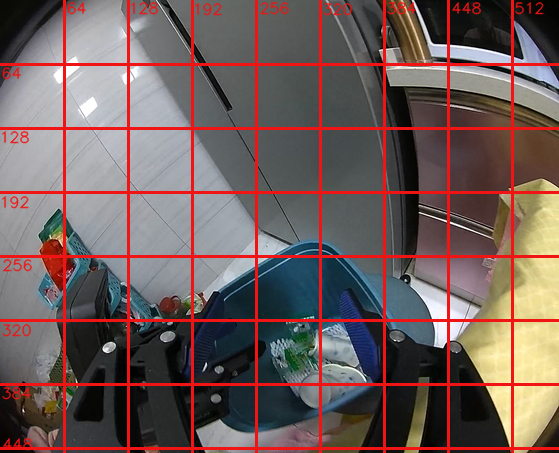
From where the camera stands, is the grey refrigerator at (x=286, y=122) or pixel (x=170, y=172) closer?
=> grey refrigerator at (x=286, y=122)
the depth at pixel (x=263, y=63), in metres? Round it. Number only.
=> 0.40
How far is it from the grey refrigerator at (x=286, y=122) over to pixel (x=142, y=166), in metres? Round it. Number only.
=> 0.75
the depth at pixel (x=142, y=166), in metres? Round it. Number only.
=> 0.83
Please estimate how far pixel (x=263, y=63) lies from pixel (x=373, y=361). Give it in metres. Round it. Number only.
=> 0.59
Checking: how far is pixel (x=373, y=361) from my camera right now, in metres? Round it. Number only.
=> 0.07
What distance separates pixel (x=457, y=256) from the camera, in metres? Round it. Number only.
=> 0.50
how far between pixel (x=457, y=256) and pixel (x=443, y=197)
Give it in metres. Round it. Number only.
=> 0.21
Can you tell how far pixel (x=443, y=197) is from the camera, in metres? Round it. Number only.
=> 0.44
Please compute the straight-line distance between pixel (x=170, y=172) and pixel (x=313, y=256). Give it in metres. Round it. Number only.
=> 0.95
